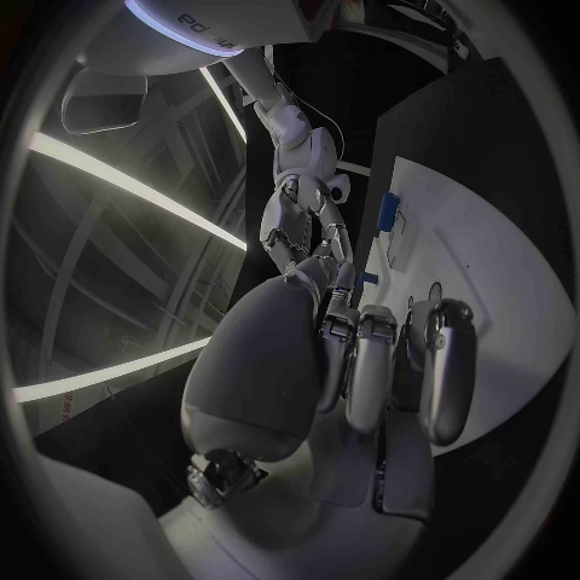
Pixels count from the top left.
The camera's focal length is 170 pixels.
1. What is the depth value of the spot at pixel 167,162, in cm? Roughly is fine. Digits only.
176
2. Could you figure out which of the spot at pixel 405,222 and the spot at pixel 180,134 is farther away?
spot at pixel 180,134
3. How far does the spot at pixel 407,236 lie from the point of view of this shot, in cm? Roughly is fine. Digits only.
19
4. Report the point-to-point distance between the spot at pixel 167,162 and the spot at pixel 407,236. Report lengths in cm. Roughly is fine. Digits only.
298
